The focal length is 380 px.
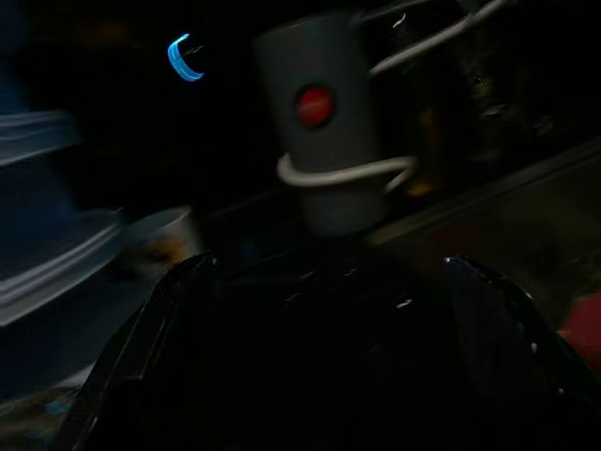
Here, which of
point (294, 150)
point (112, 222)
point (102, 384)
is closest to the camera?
point (102, 384)

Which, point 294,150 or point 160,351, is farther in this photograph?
point 294,150

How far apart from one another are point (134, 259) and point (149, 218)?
6.2 cm

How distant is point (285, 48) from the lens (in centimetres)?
39.7

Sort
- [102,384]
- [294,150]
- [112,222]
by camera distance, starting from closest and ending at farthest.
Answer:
[102,384]
[112,222]
[294,150]

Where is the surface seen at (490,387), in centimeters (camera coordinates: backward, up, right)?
(-7.9, -3.5, 4.0)

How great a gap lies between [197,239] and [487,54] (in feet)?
1.530

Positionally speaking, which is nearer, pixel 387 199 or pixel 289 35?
pixel 289 35

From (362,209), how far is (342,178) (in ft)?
0.168

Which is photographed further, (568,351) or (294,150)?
(294,150)

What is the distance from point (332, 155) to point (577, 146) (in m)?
0.396

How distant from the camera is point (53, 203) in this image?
413 millimetres

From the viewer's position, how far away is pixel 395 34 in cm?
46.8

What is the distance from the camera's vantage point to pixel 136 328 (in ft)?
0.237

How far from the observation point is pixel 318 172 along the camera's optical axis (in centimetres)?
43.9

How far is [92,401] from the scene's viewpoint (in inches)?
2.39

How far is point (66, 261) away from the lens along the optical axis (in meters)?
0.298

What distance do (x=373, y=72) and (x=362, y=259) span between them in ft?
0.753

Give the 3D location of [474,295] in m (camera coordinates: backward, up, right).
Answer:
(-0.089, -0.018, 0.041)

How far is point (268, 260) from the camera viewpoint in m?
0.457

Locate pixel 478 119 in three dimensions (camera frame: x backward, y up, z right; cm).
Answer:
(-55.2, 14.4, 26.0)

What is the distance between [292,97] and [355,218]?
0.156 m

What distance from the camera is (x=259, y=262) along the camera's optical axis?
0.460m
